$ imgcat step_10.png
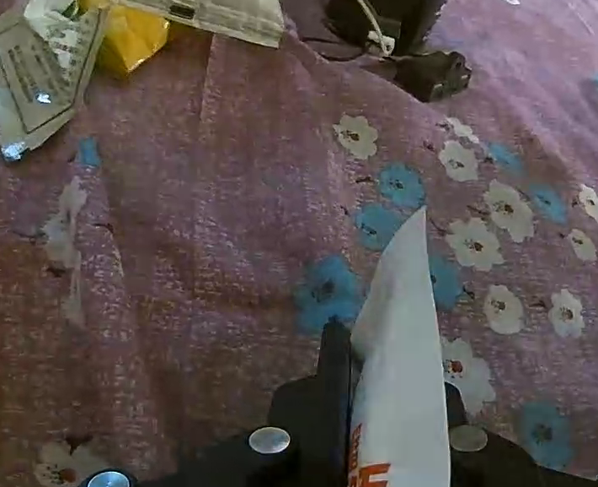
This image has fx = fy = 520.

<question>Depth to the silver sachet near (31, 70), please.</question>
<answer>16.8 centimeters</answer>
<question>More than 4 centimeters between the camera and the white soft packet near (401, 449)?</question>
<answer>yes</answer>
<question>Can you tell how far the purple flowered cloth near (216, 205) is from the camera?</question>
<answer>16.2 centimeters</answer>
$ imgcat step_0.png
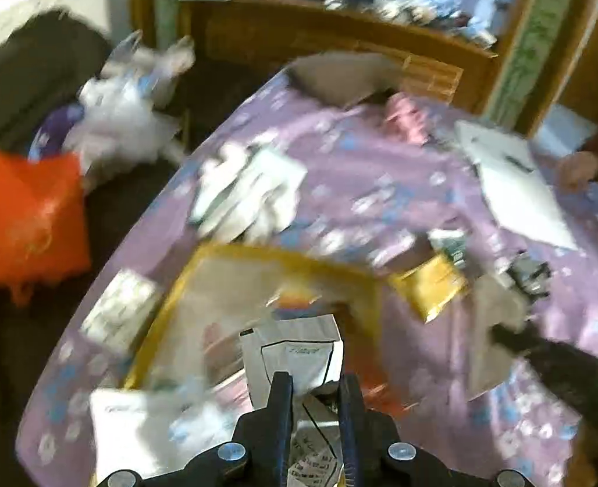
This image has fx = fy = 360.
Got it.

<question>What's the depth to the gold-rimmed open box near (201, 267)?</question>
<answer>35.4 centimeters</answer>
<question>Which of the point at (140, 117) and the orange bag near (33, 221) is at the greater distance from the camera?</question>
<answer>the point at (140, 117)</answer>
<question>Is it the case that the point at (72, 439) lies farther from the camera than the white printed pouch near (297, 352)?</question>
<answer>yes</answer>
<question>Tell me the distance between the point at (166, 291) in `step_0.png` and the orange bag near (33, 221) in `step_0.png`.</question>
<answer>51.6 centimeters</answer>
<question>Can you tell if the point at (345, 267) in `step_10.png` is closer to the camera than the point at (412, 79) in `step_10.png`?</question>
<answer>yes</answer>
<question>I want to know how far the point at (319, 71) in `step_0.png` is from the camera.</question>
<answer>61.6 centimeters</answer>
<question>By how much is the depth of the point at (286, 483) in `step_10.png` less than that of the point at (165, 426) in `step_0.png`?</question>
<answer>14.6 centimeters</answer>
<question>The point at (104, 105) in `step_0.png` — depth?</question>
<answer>80.8 centimeters</answer>
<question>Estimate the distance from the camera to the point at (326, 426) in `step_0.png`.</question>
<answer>11.8 centimeters</answer>
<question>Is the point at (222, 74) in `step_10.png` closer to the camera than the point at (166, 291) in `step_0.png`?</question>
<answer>yes</answer>
